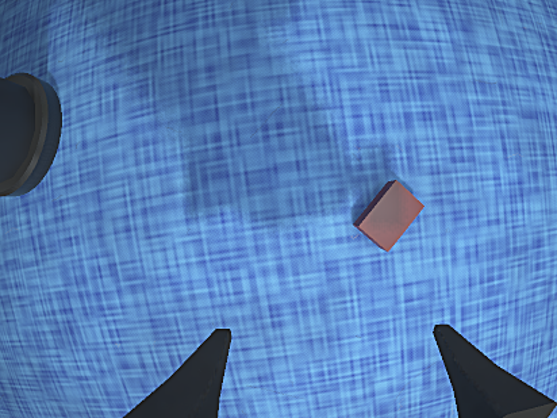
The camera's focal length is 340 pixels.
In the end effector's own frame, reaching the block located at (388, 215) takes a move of 36 mm right, 15 mm up and 79 mm forward.
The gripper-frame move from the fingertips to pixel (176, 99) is 90 mm left, 82 mm up and 113 mm forward.
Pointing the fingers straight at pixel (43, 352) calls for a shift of 217 mm left and 77 mm down.
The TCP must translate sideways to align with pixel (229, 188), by 56 mm left.
